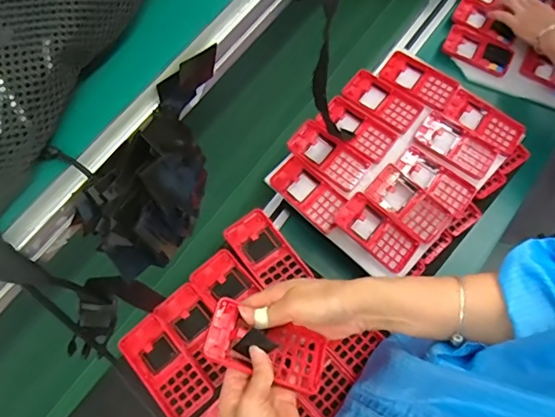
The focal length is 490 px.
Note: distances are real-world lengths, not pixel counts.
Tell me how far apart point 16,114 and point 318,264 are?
60.0 cm

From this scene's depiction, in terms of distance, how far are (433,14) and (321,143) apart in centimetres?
45.6

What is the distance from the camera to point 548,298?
0.425m

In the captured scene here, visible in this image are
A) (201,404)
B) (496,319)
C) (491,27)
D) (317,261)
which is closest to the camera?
(496,319)

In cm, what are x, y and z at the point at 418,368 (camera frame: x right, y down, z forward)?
(12.3, 14.0, 42.7)

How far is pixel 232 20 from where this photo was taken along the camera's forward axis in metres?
0.354

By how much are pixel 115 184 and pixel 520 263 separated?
356 millimetres

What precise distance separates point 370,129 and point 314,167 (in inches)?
4.53

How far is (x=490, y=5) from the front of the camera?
945 mm

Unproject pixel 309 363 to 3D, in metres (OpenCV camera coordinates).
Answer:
(0.033, 0.159, 0.499)

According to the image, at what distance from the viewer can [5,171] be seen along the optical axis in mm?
263

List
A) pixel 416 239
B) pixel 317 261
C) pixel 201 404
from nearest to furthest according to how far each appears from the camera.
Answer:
pixel 201 404
pixel 416 239
pixel 317 261

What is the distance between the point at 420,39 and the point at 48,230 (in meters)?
0.913

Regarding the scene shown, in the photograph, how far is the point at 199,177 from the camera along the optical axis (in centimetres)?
33.0

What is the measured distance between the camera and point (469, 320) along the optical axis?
17.85 inches

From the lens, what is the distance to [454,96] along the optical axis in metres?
0.804

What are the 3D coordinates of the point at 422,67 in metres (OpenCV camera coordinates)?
(0.245, -0.240, 0.826)

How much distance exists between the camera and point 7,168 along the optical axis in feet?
0.862

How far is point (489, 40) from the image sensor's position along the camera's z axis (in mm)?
922

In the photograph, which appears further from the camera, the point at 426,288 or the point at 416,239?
the point at 416,239

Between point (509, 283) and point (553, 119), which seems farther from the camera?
point (553, 119)

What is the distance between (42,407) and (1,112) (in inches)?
30.60

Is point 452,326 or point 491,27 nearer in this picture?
point 452,326
